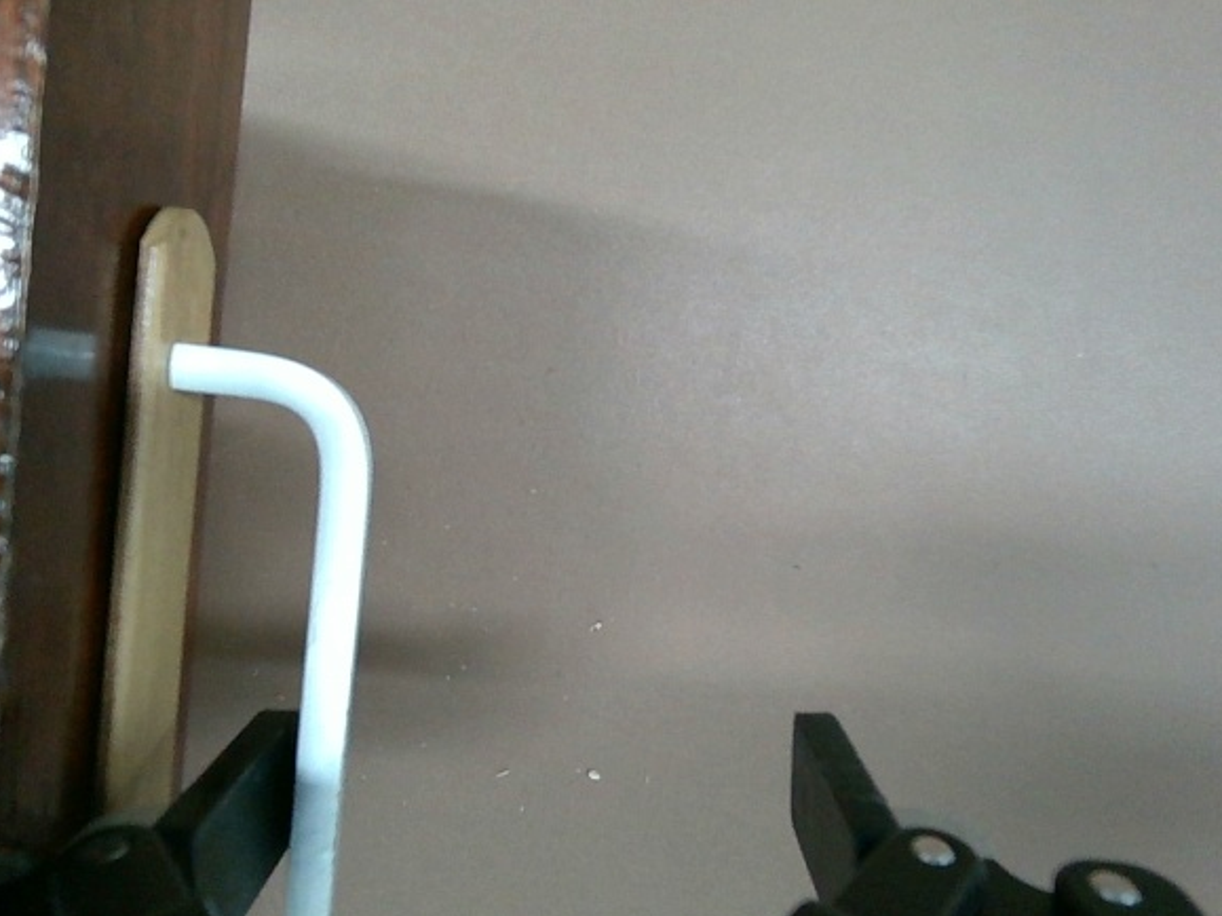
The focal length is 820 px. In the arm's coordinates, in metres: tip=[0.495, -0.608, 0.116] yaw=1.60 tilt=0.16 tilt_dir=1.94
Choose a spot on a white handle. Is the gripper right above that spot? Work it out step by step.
White handle: pixel (199, 368)
Where the gripper would land: (519, 612)
Offset right in the image ≈ -0.056 m
Offset up in the image ≈ 0.077 m
Image right, in the arm's axes = (cos(yaw), sin(yaw)) = (cos(1.60), sin(1.60)) = (-0.029, 1.000)
Image up, in the arm's axes = (-sin(yaw), cos(yaw)) = (-1.000, -0.029)
Move = offset right × image right + offset up × image up = -0.056 × (-0.029, 1.000) + 0.077 × (-1.000, -0.029) = (-0.075, -0.058) m
Goal = tip + move = (0.495, -0.608) + (-0.075, -0.058) = (0.420, -0.666) m
Distance to move = √((-0.075)² + (-0.058)²) = 0.095 m
Lined up (within 0.02 m)? 0.095 ≥ 0.02, so no
